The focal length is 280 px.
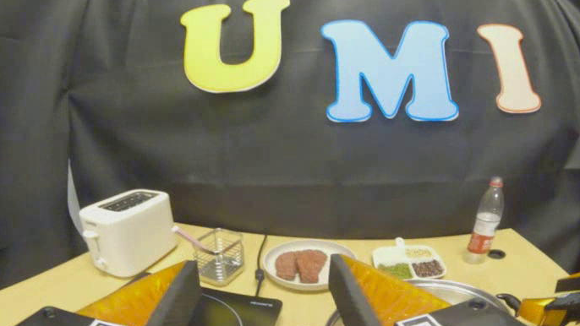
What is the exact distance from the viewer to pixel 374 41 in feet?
2.16

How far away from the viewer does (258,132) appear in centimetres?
74.0

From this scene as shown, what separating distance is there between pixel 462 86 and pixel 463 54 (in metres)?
0.11

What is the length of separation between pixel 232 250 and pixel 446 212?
591 millimetres

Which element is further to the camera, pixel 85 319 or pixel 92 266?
pixel 92 266

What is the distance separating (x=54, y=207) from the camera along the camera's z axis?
678 millimetres

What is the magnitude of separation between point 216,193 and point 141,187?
0.969 ft

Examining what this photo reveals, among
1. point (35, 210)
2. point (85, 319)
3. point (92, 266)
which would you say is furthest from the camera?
point (35, 210)

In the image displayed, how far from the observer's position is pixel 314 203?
73.8 centimetres

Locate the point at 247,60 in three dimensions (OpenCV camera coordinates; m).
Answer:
(-0.120, -0.341, 0.730)

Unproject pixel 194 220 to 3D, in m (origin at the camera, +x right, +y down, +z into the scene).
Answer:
(-0.301, 0.217, 0.815)

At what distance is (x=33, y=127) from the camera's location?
1.974 feet

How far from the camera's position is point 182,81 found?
0.75 metres

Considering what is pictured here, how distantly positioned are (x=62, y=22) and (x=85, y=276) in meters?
1.08

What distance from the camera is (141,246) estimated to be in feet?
1.74

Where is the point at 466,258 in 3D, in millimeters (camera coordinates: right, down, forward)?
(450, 278, 534)

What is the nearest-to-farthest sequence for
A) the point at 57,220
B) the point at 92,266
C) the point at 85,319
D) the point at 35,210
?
the point at 85,319
the point at 92,266
the point at 35,210
the point at 57,220

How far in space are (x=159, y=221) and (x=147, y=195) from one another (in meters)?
0.09

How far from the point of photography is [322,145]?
0.72 meters

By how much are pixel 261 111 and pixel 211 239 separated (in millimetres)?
408

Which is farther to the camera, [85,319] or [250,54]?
[250,54]

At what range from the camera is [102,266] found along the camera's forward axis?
0.46m
